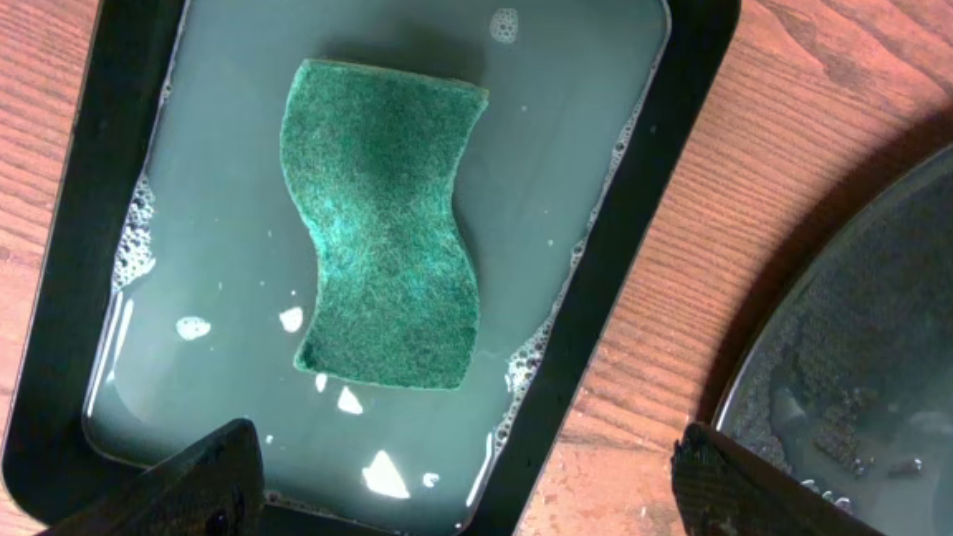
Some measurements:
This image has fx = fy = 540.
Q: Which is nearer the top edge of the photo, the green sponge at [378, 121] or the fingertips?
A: the green sponge at [378, 121]
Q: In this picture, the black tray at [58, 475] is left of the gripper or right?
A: left
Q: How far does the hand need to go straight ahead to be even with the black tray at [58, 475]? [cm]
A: 7.9 centimeters
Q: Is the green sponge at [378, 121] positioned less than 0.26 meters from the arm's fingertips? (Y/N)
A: Y
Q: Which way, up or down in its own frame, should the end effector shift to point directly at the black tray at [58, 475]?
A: down
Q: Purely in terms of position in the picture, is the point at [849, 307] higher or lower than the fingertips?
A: higher
